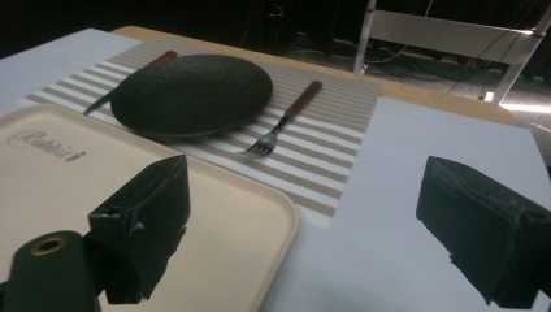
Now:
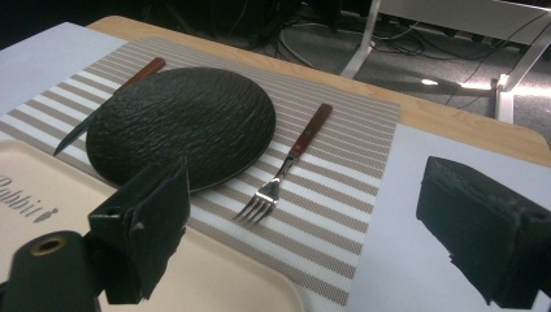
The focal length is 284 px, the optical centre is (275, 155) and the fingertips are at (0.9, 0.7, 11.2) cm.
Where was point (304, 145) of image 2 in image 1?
[297, 109]
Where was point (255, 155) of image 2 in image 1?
[254, 112]
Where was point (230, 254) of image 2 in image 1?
[234, 178]
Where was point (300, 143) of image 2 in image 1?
[294, 108]
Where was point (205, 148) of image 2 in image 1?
[212, 111]
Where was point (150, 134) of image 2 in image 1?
[164, 101]
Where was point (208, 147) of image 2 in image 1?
[215, 110]
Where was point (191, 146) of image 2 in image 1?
[200, 110]
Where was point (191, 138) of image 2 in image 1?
[200, 104]
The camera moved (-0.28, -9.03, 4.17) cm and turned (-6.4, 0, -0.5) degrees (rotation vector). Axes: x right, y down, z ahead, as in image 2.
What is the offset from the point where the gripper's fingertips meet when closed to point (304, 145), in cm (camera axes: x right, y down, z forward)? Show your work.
Same point in image 1: (297, 109)
Lens distortion: small
Corrected for the turn = (297, 109) rotated by (6.4, 0, 0.5) degrees = (298, 76)
Parallax in y = 76 - 145 = -69 px
Pixels from centre = 76 - 155 = -79 px
Depth = (focal length · move down - pixels from centre · move ahead) / parallax = (284 · (-9.03) - (-79) · 4.17) / (-69) = (-2564.52 - (-329.43)) / (-69) = -2235.09 / (-69) = 32.4 cm
Right of the camera = (x - centre x) · depth / focal length = (304 - 275) · 32.4 / 284 = 3.3 cm
Down from the camera = (y - centre y) · depth / focal length = (145 - 155) · 32.4 / 284 = -1.1 cm
Offset = (right, down, depth) - fingertips = (3.3, -1.1, 32.4) - (0.9, 0.7, 11.2) = (2.4, -1.8, 21.2) cm
Between the fingers? no
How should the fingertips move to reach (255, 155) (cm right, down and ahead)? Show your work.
Same point in image 1: (254, 112)
Lens distortion: small
Corrected for the turn = (254, 112) rotated by (6.4, 0, 0.5) degrees = (254, 79)
Parallax in y = 79 - 155 = -76 px
Pixels from centre = 79 - 155 = -76 px
Depth = (focal length · move down - pixels from centre · move ahead) / parallax = (284 · (-9.03) - (-76) · 4.17) / (-76) = (-2564.52 - (-316.92)) / (-76) = -2247.6 / (-76) = 29.6 cm
Right of the camera = (x - centre x) · depth / focal length = (255 - 275) · 29.6 / 284 = -2.1 cm
Down from the camera = (y - centre y) · depth / focal length = (155 - 155) · 29.6 / 284 = 0.0 cm
Offset = (right, down, depth) - fingertips = (-2.1, 0.0, 29.6) - (0.9, 0.7, 11.2) = (-3.0, -0.7, 18.4) cm
Between the fingers? no
